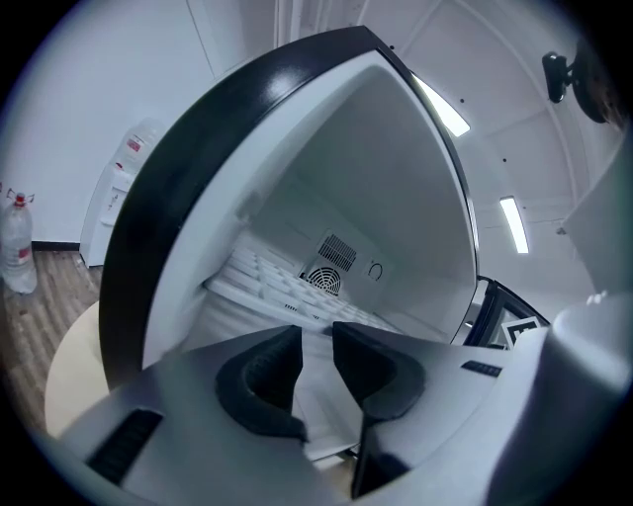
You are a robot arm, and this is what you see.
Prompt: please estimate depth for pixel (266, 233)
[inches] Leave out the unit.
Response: 9.2

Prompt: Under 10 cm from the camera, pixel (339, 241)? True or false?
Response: False

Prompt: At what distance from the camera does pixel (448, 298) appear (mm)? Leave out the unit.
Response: 233

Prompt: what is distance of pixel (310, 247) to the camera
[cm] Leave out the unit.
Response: 26.9

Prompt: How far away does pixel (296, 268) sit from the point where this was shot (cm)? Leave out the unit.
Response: 26.5

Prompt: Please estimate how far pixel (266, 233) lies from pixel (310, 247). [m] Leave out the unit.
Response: 0.081

